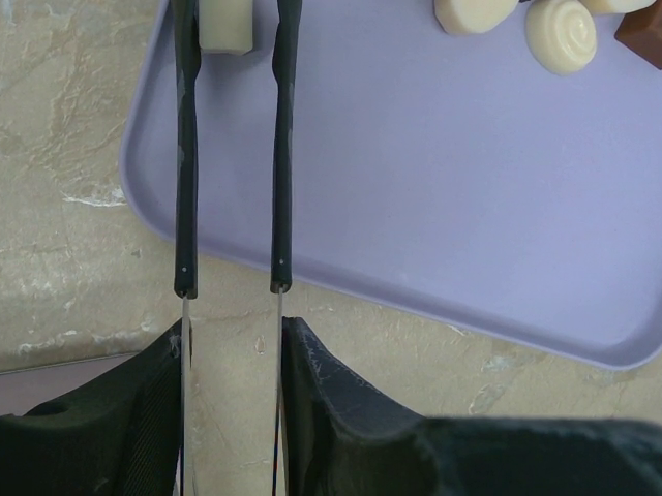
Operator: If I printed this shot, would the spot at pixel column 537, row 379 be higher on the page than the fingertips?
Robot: no
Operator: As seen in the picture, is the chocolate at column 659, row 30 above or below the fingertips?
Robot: above
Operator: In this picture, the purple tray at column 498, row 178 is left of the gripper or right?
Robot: right
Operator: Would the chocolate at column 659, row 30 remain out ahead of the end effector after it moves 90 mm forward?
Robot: yes
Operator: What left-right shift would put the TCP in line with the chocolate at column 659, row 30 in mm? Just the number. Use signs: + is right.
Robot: 193
